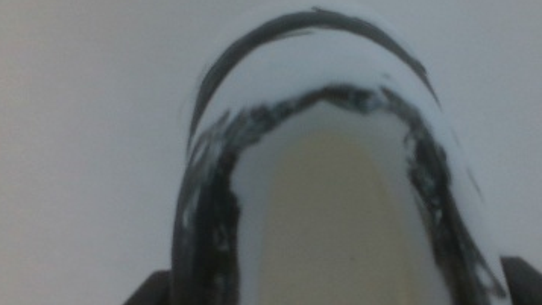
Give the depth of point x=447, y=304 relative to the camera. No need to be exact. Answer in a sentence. I'd estimate 0.10 m.
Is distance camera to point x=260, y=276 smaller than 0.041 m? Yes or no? No
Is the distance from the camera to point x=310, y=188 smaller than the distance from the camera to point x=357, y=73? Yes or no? Yes
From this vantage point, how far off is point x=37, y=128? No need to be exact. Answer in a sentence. I'd say 0.20 m.
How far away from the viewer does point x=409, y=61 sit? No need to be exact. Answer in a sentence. The depth is 0.21 m.
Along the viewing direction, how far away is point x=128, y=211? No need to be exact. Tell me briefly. Somewhere near 0.20 m.
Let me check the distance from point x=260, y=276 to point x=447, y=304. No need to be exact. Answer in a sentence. That's roughly 0.03 m.
